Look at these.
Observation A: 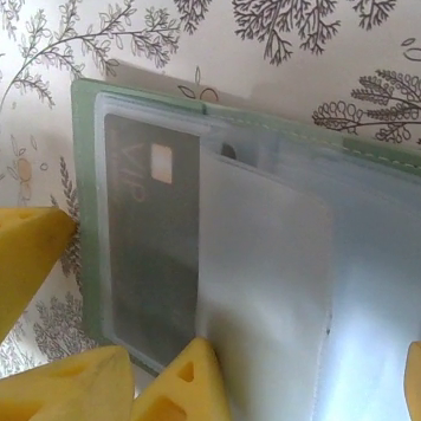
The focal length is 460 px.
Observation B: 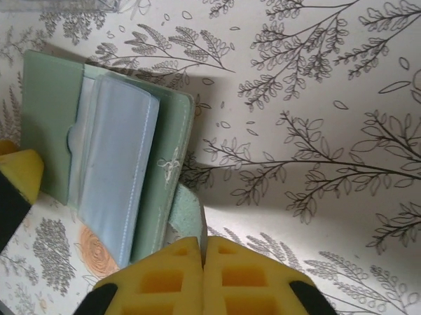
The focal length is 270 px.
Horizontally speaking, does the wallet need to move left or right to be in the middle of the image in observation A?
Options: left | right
left
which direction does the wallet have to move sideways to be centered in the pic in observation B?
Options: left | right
right
